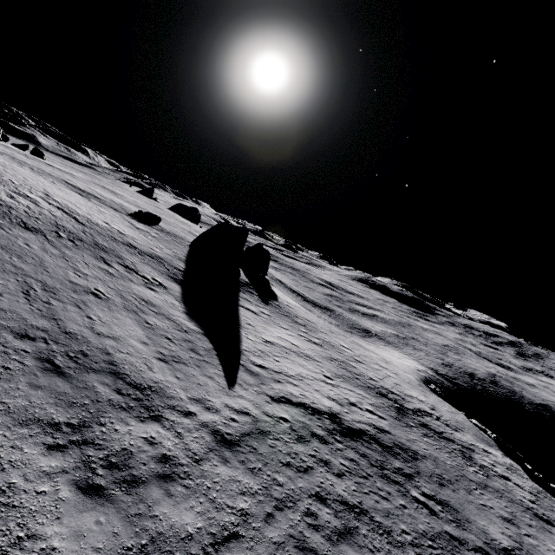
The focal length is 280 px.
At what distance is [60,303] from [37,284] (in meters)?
1.38

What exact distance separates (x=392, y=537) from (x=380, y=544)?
30.8 inches

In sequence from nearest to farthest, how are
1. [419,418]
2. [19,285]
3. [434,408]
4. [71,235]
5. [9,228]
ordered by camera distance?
[19,285] → [9,228] → [71,235] → [419,418] → [434,408]

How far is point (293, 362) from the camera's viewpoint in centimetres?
1889

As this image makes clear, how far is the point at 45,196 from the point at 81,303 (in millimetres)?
16316

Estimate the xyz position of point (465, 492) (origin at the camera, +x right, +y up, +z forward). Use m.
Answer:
(9.44, -10.84, 13.95)

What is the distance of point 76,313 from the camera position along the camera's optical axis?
11.5 m

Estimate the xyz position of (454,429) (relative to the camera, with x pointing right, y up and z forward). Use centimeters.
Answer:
(1392, -1195, 2178)

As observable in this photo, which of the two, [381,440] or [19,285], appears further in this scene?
[381,440]

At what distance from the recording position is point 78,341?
1018 centimetres

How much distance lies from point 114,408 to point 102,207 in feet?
97.0

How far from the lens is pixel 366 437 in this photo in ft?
46.8

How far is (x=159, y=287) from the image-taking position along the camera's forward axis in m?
19.3

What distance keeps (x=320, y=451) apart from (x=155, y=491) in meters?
6.85

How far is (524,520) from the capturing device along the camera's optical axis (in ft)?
46.1

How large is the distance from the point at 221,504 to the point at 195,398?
4.15 m

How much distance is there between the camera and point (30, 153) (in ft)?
215

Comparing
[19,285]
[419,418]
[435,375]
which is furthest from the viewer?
[435,375]

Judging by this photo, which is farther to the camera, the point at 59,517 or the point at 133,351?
the point at 133,351

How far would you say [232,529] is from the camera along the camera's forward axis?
23.2 ft

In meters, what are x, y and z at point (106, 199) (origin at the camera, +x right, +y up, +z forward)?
(-23.59, 10.69, 38.22)

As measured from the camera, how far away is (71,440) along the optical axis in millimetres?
7090
